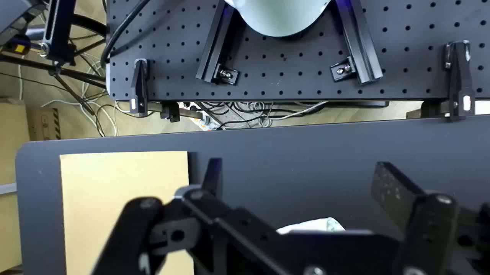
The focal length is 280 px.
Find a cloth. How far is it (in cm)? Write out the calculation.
Pixel: (306, 226)
Edges: (284, 227), (339, 223)
Size in pixels = √((339 - 284)² + (227 - 223)²) = 55 px
Actual size ≈ 9.1 cm
Distance = focal length × actual size / size in pixels = 280 × 9.1 / 55 = 46.3 cm
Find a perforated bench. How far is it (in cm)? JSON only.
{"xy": [283, 73], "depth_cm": 48.5}
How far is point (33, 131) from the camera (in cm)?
198.8
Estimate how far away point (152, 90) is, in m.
0.569
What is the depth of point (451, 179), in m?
0.410
